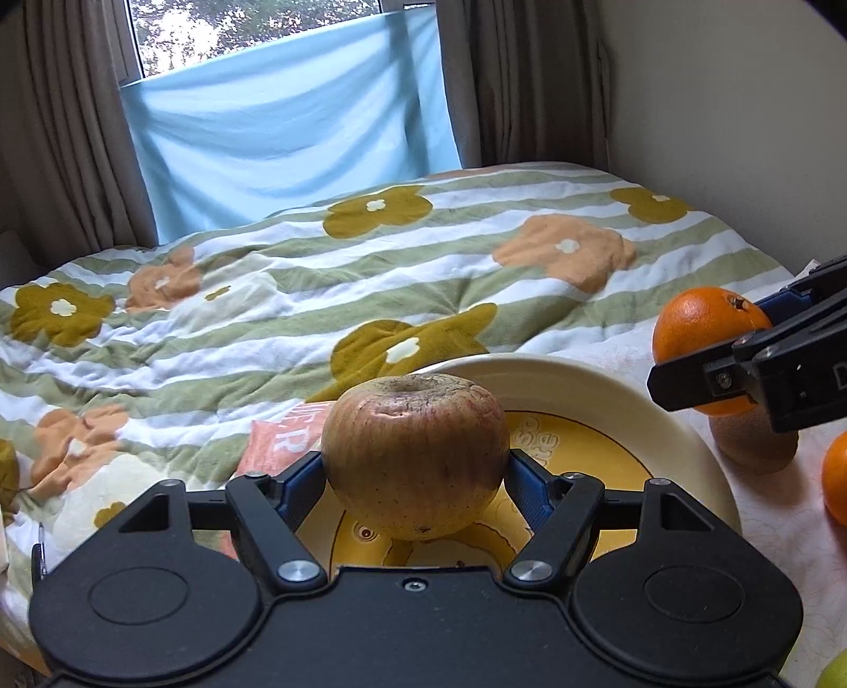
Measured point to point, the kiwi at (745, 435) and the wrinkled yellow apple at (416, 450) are 18cm apart.
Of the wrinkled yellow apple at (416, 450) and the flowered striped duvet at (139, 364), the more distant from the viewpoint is the flowered striped duvet.
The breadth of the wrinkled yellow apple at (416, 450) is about 6cm.
